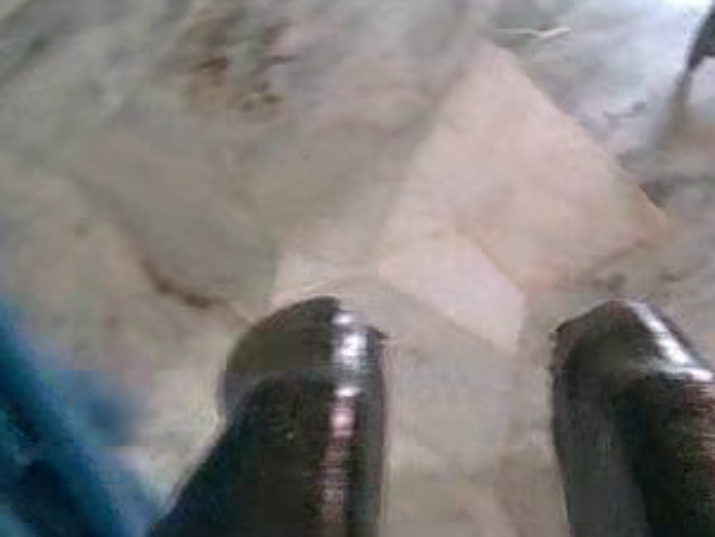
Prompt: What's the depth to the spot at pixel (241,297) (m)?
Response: Somewhere near 0.891 metres.

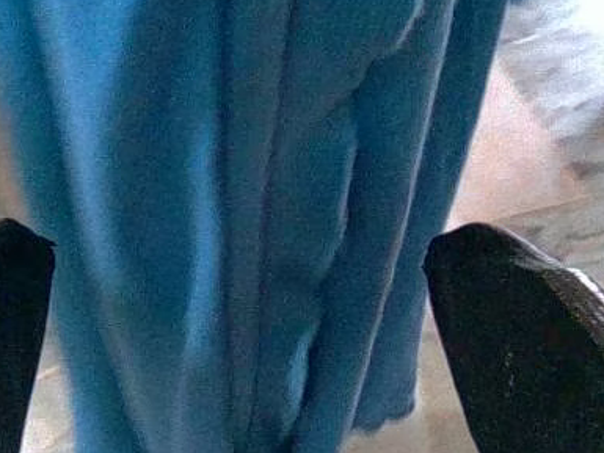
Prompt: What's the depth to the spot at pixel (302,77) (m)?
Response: Somewhere near 0.079 metres.

